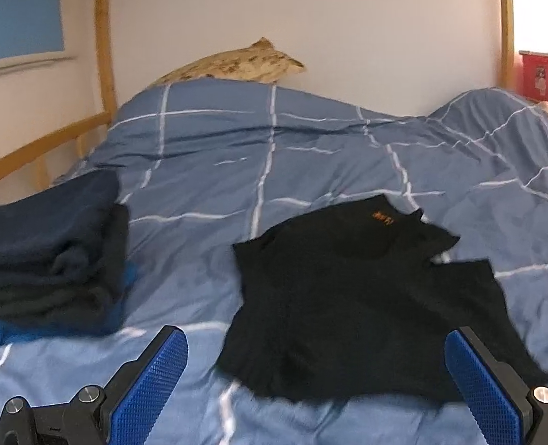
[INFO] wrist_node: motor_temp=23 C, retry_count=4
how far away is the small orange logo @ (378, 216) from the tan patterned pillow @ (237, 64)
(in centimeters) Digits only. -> 73.5
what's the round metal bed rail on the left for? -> The rail on the left isn't metal, it looks like wood.
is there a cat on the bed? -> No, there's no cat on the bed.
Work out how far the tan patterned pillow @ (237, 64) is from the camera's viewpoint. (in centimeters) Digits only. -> 94.1
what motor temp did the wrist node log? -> The wrist node logged a motor temp of 23 C.
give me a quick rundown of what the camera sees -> A black garment lies spread out on a blue bedcover with white lines, with a stack of folded dark fabric to the left, a patterned pillow at the back and blue-padded gripper fingers at the bottom edge.
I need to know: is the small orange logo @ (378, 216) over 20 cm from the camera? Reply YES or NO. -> YES
